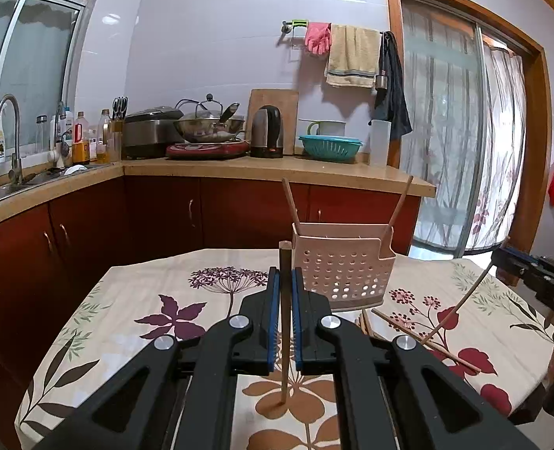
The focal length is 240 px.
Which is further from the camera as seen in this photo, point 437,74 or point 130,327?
point 437,74

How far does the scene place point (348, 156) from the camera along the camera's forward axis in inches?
38.57

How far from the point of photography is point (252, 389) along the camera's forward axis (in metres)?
0.25

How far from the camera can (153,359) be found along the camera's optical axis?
55mm

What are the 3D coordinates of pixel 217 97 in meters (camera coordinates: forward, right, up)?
(1.183, -0.339, 0.706)

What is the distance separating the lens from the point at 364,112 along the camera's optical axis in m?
1.11

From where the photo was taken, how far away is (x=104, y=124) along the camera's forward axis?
0.85 meters

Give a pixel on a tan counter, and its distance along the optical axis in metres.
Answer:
(270, 167), 0.739 metres

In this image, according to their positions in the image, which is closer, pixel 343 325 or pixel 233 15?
pixel 343 325

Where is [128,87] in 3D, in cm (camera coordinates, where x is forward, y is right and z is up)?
(121.8, -102.5, 91.9)

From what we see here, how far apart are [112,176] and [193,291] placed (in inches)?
24.45

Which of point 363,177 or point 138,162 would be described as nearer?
point 363,177

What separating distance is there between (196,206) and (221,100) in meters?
0.73

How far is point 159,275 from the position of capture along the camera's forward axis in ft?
1.57

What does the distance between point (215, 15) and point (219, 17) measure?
34mm

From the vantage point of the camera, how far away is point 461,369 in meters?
0.24

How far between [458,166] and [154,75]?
2.08 meters

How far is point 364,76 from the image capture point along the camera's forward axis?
973 mm
